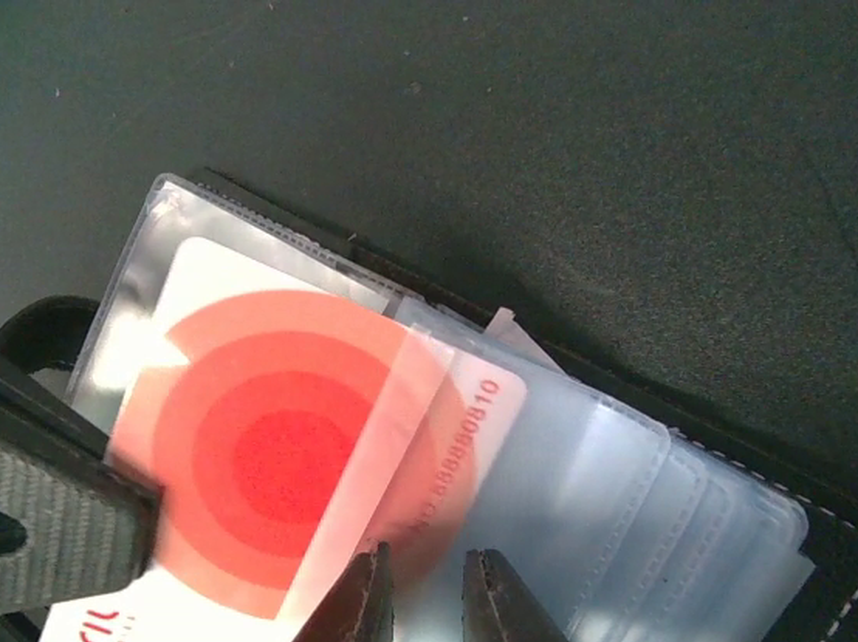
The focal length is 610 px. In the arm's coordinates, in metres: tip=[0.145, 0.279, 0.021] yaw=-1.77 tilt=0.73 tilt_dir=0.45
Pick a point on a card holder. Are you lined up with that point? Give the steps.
Card holder: pixel (821, 638)
Where the gripper would land if it went straight down: (427, 584)
Error right in the picture ≈ 0.053 m
Error up in the picture ≈ -0.005 m
Picture right, in the arm's axes = (cos(yaw), sin(yaw)) = (cos(-1.77), sin(-1.77)) = (-0.198, -0.980)
Picture up, in the arm's axes = (-sin(yaw), cos(yaw)) = (0.980, -0.198)
Move = error right * picture right + error up * picture up = 0.053 * (-0.198, -0.980) + (-0.005) * (0.980, -0.198) = (-0.015, -0.051) m
Goal = tip + move = (0.145, 0.279) + (-0.015, -0.051) = (0.130, 0.228) m
Distance to move = sqrt((-0.015)^2 + (-0.051)^2) = 0.053 m
Lined up (within 0.02 m)? 0.053 >= 0.02, so no
